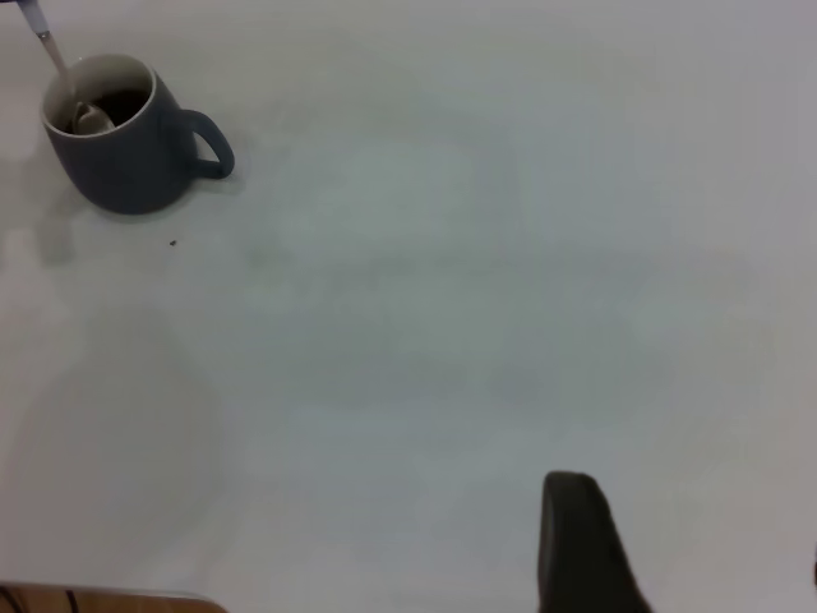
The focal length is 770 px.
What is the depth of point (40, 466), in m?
0.497
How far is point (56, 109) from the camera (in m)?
0.566
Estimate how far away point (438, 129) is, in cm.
63.4
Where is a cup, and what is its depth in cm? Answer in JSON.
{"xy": [123, 146], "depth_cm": 53.4}
